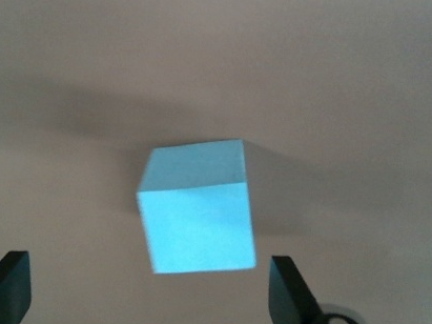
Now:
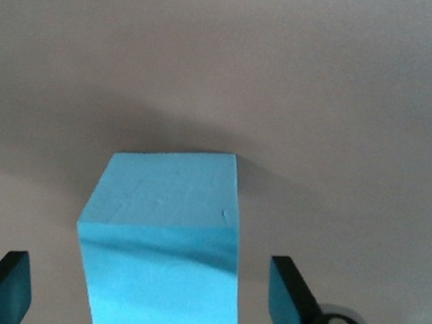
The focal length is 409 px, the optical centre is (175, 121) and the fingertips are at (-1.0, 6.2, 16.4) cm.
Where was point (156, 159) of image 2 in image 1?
[185, 148]
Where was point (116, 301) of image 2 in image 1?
[169, 246]
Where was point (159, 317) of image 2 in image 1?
[201, 255]
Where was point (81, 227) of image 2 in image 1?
[140, 195]
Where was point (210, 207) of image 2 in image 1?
[226, 174]
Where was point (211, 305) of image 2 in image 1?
[236, 242]
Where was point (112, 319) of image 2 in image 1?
[168, 260]
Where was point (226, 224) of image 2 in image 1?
[238, 183]
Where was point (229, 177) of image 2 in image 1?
[238, 154]
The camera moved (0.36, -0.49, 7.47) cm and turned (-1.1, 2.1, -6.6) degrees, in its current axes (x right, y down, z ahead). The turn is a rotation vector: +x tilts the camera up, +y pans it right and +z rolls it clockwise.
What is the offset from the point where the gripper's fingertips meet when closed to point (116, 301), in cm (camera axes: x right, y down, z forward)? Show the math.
Match in image 1: (169, 246)
Lens distortion: small
Without the rotation = (169, 246) rotated by (1.1, -2.1, 6.6) degrees = (140, 235)
Shift in y = 235 - 301 = -66 px
Pixels from centre = 235 - 121 = 114 px
Depth = (focal length * move down - pixels from centre * move ahead) / shift = (409 * (-0.49) - 114 * 7.47) / (-66) = (-200.41 - 851.58) / (-66) = -1051.99 / (-66) = 15.9 cm
Right of the camera = (x - centre x) * depth / focal length = (116 - 175) * 15.9 / 409 = -2.3 cm
Down from the camera = (y - centre y) * depth / focal length = (301 - 121) * 15.9 / 409 = 7.0 cm
Offset = (right, down, depth) - fingertips = (-2.3, 7.0, 15.9) - (-1.0, 6.2, 16.4) = (-1.3, 0.8, -0.5) cm
Between the fingers? yes
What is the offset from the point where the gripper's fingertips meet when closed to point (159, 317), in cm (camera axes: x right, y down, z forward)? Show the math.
Match in image 1: (201, 255)
Lens distortion: small
Without the rotation = (201, 255) rotated by (1.1, -2.1, 6.6) degrees = (171, 247)
Shift in y = 247 - 317 = -70 px
Pixels from centre = 247 - 121 = 126 px
Depth = (focal length * move down - pixels from centre * move ahead) / shift = (409 * (-0.49) - 126 * 7.47) / (-70) = (-200.41 - 941.22) / (-70) = -1141.63 / (-70) = 16.3 cm
Right of the camera = (x - centre x) * depth / focal length = (159 - 175) * 16.3 / 409 = -0.6 cm
Down from the camera = (y - centre y) * depth / focal length = (317 - 121) * 16.3 / 409 = 7.8 cm
Offset = (right, down, depth) - fingertips = (-0.6, 7.8, 16.3) - (-1.0, 6.2, 16.4) = (0.4, 1.6, -0.1) cm
Between the fingers? maybe
